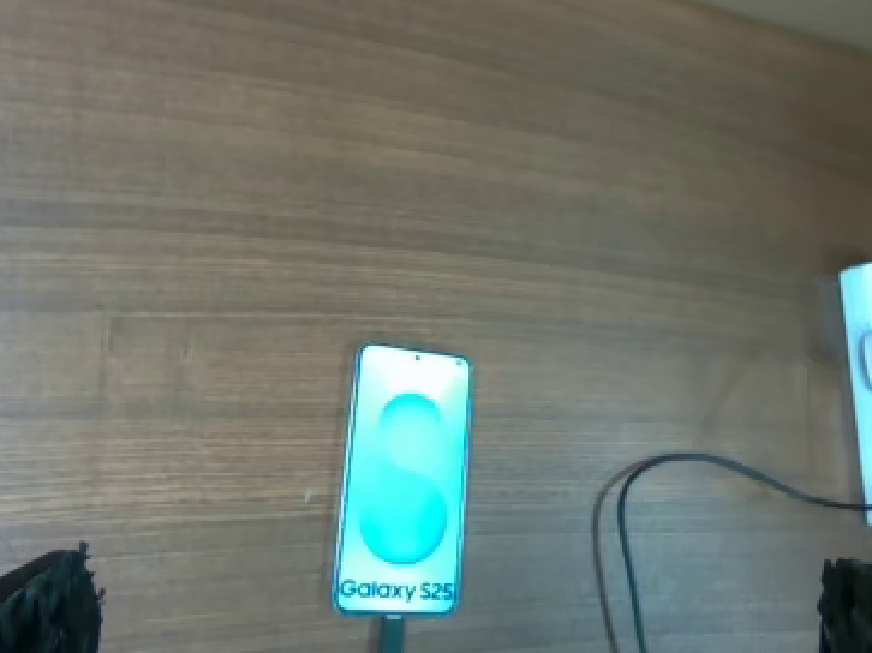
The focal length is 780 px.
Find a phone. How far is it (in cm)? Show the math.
Position in the image: (411, 397)
Endpoints: (395, 614), (412, 352)
Size in pixels = sqrt((412 - 395)^2 + (614 - 352)^2) = 263 px
Actual size ≈ 14.4 cm
Depth = focal length * actual size / size in pixels = 780 * 14.4 / 263 = 42.7 cm
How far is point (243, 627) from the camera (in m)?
0.39
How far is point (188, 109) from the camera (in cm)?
43.7
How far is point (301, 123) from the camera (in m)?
0.46
